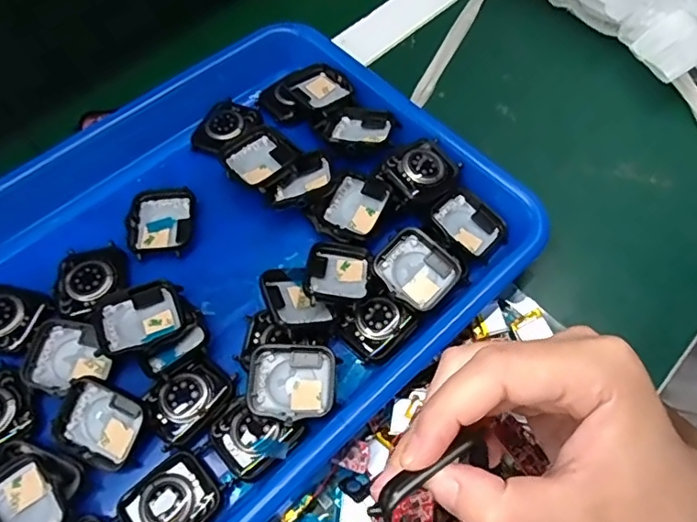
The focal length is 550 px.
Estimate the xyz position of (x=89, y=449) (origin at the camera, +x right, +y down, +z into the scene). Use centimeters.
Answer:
(-12.7, 9.3, 28.3)

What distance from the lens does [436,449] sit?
0.171 metres

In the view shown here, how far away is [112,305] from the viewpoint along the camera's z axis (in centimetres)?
30.6

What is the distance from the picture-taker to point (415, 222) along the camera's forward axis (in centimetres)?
31.4

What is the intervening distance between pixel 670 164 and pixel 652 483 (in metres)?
0.266

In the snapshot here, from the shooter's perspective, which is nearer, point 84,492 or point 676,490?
point 676,490

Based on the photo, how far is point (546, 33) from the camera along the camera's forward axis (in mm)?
425

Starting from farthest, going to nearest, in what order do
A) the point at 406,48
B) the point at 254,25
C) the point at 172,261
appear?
the point at 254,25
the point at 406,48
the point at 172,261

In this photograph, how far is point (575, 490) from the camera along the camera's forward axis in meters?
0.169

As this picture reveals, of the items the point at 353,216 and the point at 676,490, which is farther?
the point at 353,216

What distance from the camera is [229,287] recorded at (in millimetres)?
324

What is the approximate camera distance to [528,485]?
0.170 m

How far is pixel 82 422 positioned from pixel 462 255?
0.709 feet

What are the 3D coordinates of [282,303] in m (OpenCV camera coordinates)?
(-0.035, 0.023, 0.301)

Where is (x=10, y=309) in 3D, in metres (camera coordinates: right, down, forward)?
(-0.180, 0.026, 0.312)

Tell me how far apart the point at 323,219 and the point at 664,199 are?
23.0 centimetres

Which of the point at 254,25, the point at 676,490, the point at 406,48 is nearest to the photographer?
the point at 676,490

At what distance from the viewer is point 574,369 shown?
0.572 feet

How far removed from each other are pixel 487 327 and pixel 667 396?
0.601m

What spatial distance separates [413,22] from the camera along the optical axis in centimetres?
52.5

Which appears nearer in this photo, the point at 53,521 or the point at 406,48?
the point at 53,521

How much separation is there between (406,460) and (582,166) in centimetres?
27.9

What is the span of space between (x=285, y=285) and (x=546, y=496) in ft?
0.599
